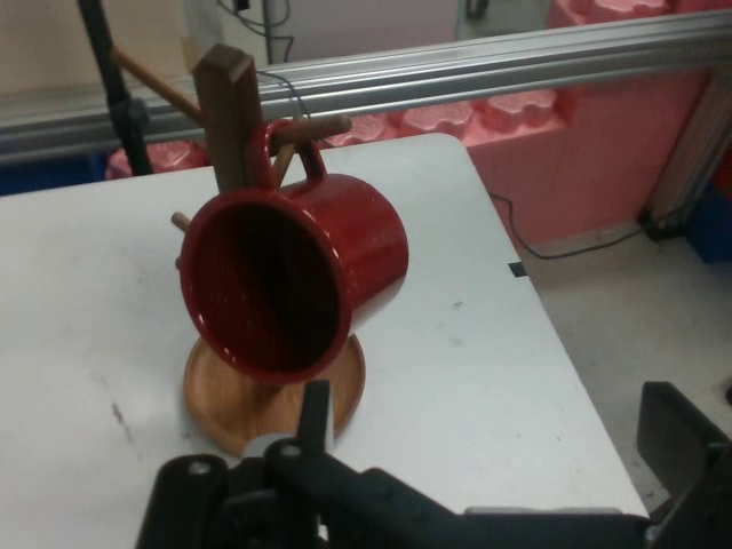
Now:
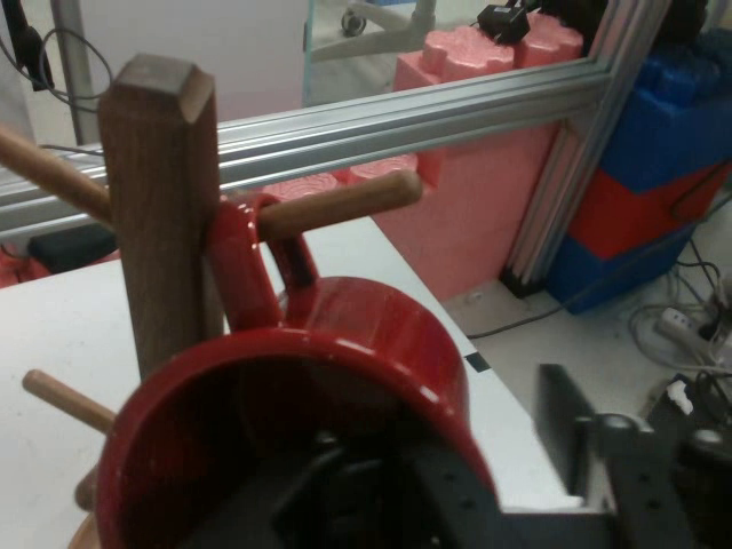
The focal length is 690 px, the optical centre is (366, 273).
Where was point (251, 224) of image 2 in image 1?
[266, 135]
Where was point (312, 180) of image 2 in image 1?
[451, 107]
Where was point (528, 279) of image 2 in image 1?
[666, 223]
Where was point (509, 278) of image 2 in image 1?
[646, 220]
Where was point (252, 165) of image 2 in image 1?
[386, 91]
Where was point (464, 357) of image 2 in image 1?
[507, 264]
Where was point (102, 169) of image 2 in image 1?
[267, 86]
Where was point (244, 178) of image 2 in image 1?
[379, 102]
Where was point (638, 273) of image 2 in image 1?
out of view
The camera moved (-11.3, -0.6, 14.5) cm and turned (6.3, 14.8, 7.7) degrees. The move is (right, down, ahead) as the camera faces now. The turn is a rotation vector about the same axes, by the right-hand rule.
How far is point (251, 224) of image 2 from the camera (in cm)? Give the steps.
In image 1: (266, 135)
Lens distortion: small
Without the rotation = (266, 135) rotated by (-6.3, -14.8, -7.7) degrees = (62, 233)
Disparity in x = 62 - 251 = -189 px
Pixels from centre = 62 - 366 = -304 px
Depth = (focal length * move right - pixels from centre * move ahead) / disparity = (690 * (-11.3) - (-304) * 14.5) / (-189) = (-7797 - (-4408)) / (-189) = -3389 / (-189) = 17.9 cm
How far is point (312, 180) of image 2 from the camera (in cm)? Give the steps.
In image 1: (451, 107)
Lens distortion: small
Without the rotation = (451, 107) rotated by (-6.3, -14.8, -7.7) degrees = (254, 187)
Disparity in x = 254 - 312 = -58 px
Pixels from centre = 254 - 366 = -112 px
Depth = (focal length * move right - pixels from centre * move ahead) / disparity = (690 * (-11.3) - (-112) * 14.5) / (-58) = (-7797 - (-1624)) / (-58) = -6173 / (-58) = 106.4 cm
